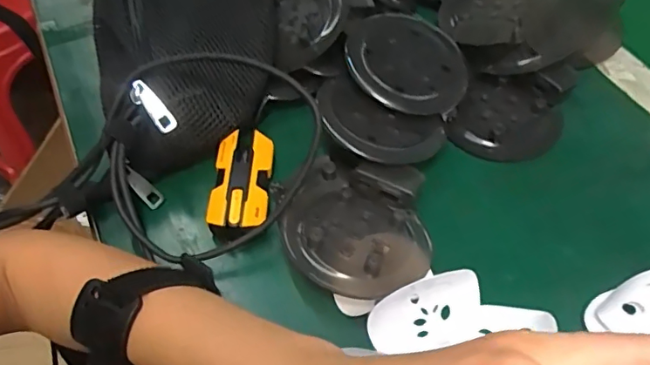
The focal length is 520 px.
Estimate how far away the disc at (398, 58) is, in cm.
36.8
